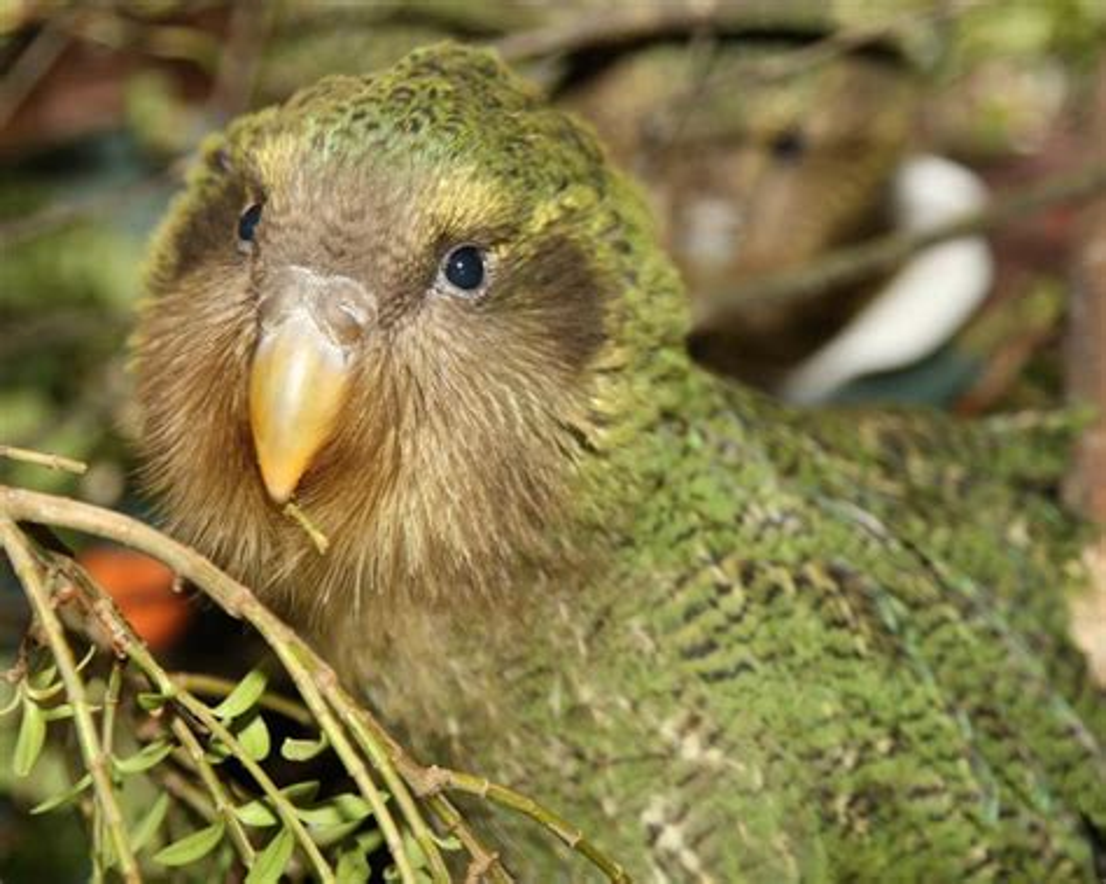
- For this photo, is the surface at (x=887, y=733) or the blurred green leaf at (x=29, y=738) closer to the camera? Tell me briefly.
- It's the blurred green leaf at (x=29, y=738).
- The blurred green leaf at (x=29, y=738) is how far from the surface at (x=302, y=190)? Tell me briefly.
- 120 mm
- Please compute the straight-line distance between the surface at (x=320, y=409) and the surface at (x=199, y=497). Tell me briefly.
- Roughly 55 mm.
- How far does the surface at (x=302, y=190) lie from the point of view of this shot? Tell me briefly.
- Estimated at 504 mm.
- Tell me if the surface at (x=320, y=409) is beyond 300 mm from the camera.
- yes
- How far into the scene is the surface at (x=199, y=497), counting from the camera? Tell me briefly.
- Close to 533 mm.
